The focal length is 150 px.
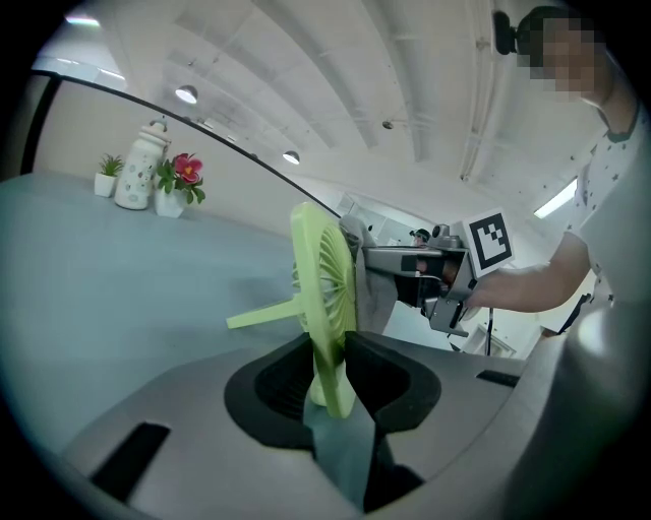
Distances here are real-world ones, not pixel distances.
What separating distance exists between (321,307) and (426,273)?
0.449 ft

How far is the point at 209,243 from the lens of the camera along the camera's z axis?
0.26 m

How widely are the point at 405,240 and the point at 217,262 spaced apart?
542.1 cm

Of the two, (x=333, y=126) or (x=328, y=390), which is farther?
(x=333, y=126)

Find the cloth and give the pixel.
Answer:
(371, 288)

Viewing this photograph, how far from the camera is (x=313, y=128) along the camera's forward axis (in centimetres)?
354.8

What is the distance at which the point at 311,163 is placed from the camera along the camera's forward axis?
477.5cm

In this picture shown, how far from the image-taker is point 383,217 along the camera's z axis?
5.23m

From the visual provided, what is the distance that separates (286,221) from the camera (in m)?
0.71

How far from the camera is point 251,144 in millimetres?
4575

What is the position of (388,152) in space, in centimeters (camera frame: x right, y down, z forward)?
(163.3, -282.8, 347.5)

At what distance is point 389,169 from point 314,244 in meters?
4.47

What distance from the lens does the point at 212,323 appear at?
0.386ft

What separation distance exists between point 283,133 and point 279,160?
4.308 feet

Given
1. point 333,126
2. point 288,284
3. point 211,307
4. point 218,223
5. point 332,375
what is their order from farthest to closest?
point 333,126
point 218,223
point 288,284
point 211,307
point 332,375

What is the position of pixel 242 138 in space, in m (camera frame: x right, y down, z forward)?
(-2.978, -4.257, 4.221)

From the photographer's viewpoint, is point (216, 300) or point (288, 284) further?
point (288, 284)

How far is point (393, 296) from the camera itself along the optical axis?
0.650 feet
